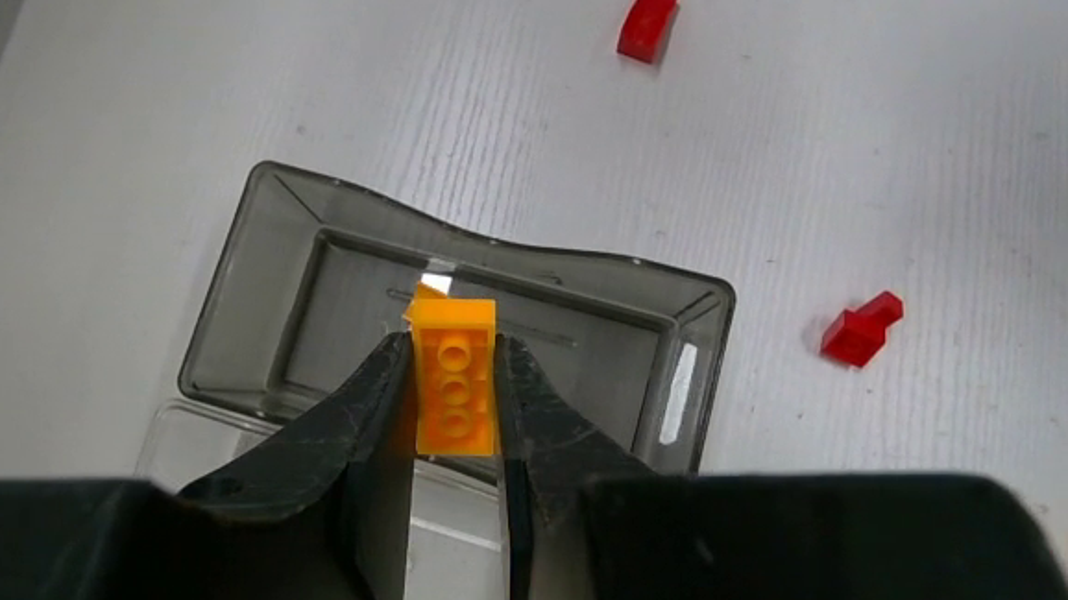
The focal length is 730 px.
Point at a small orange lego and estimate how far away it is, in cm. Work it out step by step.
Pixel: (453, 331)
Edges: (449, 299), (451, 454)
Size in pixels = √((451 - 449)² + (454 - 299)²) = 155 px
Actual size ≈ 3.0 cm
Depth = focal length · actual size / size in pixels = 730 · 3.0 / 155 = 14.1 cm
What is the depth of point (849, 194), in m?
0.289
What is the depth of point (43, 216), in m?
0.308
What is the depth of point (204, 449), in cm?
28.2
